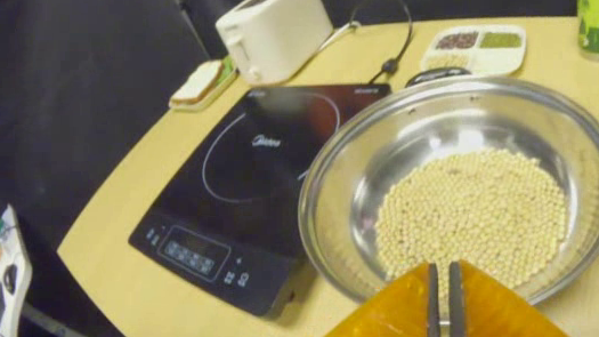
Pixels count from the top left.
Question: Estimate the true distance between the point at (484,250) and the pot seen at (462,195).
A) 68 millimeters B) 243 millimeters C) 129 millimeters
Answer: A)

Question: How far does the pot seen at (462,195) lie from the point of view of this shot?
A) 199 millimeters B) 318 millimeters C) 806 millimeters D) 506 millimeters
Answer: B)

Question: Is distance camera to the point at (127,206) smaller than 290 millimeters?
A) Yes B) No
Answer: B)

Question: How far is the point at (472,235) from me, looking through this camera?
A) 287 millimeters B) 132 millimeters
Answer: A)

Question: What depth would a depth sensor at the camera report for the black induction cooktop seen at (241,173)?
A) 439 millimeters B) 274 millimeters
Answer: A)

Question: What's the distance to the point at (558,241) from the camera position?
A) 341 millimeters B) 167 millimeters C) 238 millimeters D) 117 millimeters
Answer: C)

